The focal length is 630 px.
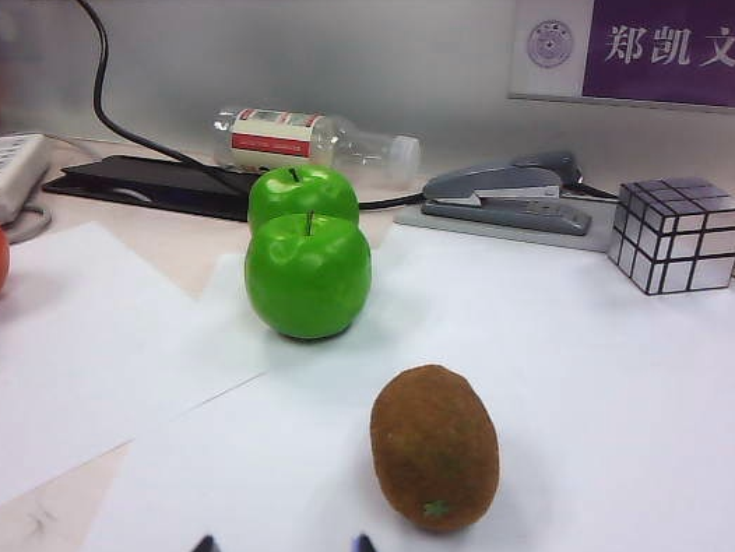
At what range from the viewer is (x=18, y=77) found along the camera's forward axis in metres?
0.795

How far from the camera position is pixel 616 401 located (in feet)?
1.114

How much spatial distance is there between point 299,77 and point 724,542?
544mm

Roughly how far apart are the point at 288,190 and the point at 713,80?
33.6cm

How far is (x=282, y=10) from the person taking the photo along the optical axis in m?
0.627

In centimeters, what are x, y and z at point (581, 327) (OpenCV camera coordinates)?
(13.4, 3.2, 40.2)

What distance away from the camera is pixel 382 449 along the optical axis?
25.5 centimetres

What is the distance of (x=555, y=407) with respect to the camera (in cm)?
33.8

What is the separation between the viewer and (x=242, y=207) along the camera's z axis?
57.5 centimetres

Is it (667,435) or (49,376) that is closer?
(667,435)

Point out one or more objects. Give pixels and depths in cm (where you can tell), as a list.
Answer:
- apples (306, 276): 36.2 cm
- stapler (505, 194): 52.2 cm
- mirror cube (675, 234)
- plastic bottle (310, 137): 59.8 cm

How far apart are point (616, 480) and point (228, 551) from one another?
177 mm

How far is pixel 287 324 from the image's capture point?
0.380 meters

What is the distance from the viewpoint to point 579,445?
1.025 feet

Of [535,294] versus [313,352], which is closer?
[313,352]

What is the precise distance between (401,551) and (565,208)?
342mm

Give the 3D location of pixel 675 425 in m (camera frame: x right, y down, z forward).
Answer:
(0.154, 0.075, 0.323)

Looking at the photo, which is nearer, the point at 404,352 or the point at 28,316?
the point at 404,352
